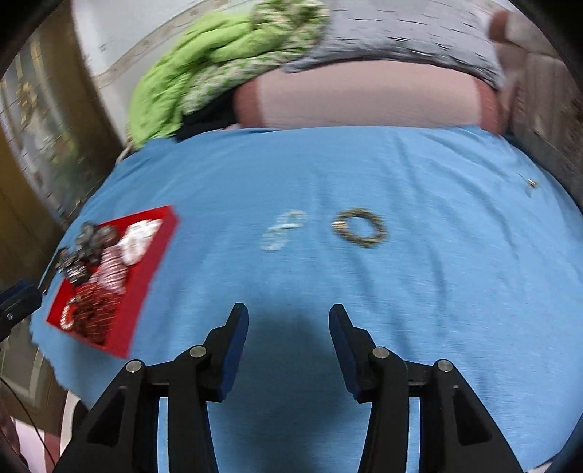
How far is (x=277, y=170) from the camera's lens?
375 mm

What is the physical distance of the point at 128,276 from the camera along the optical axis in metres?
0.258

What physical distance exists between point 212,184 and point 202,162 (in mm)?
138

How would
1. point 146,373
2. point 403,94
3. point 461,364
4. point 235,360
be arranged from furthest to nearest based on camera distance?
point 403,94
point 461,364
point 235,360
point 146,373

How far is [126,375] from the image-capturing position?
0.056 meters

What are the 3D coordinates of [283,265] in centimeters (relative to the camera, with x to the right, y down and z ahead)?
(-0.4, 1.5, 23.8)

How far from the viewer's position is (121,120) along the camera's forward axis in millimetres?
843

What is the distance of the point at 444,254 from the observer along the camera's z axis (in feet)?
0.657

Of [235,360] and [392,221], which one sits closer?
[235,360]

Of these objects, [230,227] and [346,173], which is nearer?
[230,227]

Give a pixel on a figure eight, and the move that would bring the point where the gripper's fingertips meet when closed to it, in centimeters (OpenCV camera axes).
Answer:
(284, 231), offset (-0.5, -6.0, 14.3)

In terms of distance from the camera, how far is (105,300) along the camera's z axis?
215mm

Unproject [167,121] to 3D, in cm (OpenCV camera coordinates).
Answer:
(-42.2, -45.4, 60.4)

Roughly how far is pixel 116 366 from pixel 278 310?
8.44 inches

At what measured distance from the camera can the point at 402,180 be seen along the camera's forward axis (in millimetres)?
294

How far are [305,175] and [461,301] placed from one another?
0.286 metres

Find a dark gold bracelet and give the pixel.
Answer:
(360,227)

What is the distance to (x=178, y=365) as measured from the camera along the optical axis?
67 millimetres

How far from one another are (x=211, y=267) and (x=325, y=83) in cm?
51.9
